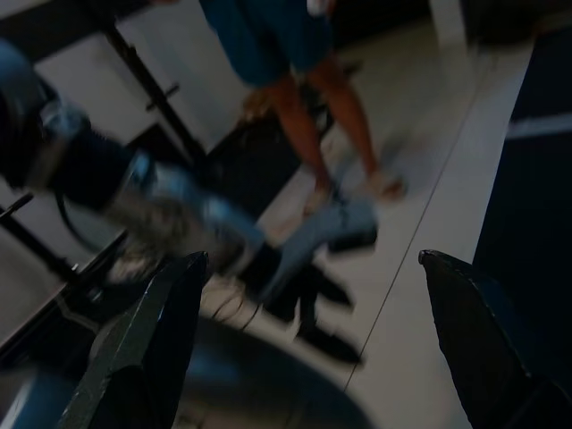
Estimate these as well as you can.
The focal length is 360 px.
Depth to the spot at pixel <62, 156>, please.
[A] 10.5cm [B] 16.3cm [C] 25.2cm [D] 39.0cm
C
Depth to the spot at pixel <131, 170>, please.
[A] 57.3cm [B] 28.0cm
B
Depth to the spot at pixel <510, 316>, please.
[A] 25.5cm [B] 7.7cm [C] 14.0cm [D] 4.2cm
B
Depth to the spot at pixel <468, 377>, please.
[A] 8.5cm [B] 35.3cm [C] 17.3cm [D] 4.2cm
A
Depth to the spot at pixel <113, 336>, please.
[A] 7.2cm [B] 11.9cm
A
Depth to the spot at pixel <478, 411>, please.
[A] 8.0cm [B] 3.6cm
A
